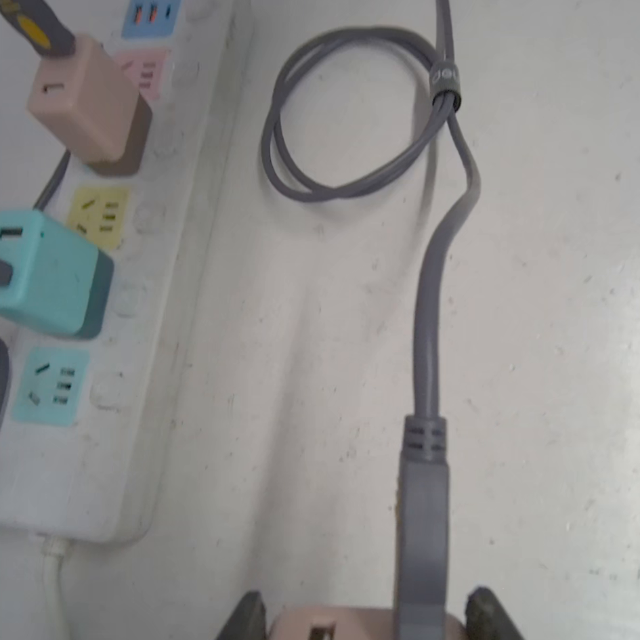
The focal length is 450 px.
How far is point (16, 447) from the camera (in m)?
0.223
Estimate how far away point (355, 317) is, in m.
0.232
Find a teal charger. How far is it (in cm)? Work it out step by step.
Location: (55, 295)
Edges: (30, 328), (60, 224)
Span in the image = sqrt((60 - 30)^2 + (328 - 224)^2) = 108 px
Physical span ≈ 4.5 cm
Distance from the camera = focal length * physical span / span in the image = 450 * 4.5 / 108 = 18.8 cm
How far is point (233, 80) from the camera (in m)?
0.273
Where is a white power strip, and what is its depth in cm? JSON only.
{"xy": [72, 473], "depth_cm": 21.4}
